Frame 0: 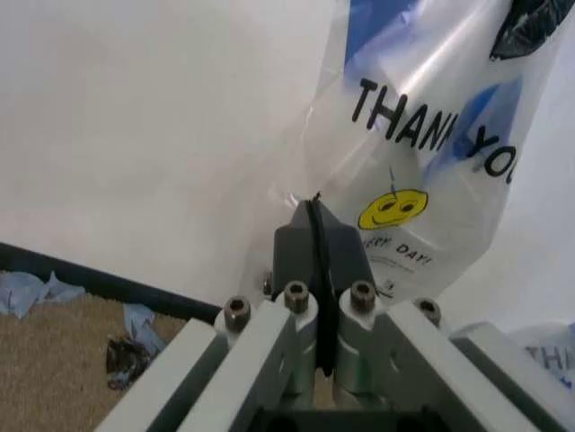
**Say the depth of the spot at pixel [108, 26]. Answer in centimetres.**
Roughly 23.7 cm from the viewpoint.

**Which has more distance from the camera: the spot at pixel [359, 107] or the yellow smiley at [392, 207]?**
Looks like the yellow smiley at [392, 207].

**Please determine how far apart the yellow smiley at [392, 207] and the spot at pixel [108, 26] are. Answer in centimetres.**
Best guess: 29.7 cm.

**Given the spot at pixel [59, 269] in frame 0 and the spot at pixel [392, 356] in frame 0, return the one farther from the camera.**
The spot at pixel [59, 269] in frame 0 is further.

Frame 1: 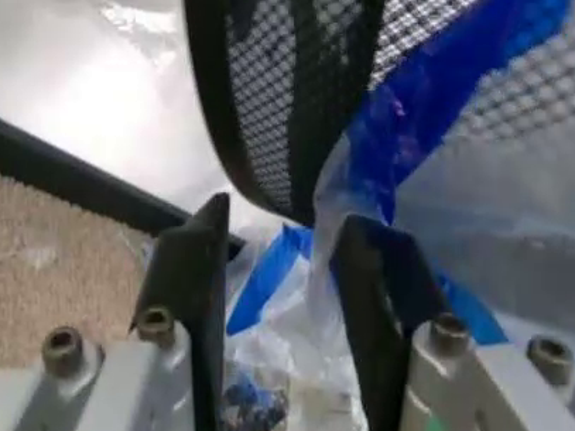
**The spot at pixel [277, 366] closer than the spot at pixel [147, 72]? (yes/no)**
No.

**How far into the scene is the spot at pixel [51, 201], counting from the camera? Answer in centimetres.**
Its depth is about 46.5 cm.

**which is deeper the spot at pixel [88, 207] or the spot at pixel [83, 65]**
the spot at pixel [88, 207]

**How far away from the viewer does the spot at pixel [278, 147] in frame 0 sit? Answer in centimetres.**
The spot at pixel [278, 147] in frame 0 sits about 30.7 cm away.

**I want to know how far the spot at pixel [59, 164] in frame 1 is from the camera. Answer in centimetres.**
44.6 cm from the camera.

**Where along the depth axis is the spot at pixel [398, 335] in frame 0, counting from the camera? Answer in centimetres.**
The depth is 7.2 cm.

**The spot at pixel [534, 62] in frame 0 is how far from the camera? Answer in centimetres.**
Maybe 25.1 cm.

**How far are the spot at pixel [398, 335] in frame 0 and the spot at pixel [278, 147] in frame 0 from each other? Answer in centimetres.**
It comes to 25.0 cm.

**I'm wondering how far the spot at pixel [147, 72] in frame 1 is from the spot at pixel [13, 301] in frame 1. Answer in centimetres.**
Just about 19.9 cm.

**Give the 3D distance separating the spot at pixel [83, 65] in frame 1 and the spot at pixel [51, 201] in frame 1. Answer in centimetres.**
They're about 14.1 cm apart.

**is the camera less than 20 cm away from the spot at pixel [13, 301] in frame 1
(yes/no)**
No.

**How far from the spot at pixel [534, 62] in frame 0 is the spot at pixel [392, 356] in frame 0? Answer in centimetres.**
I'd say 28.6 cm.

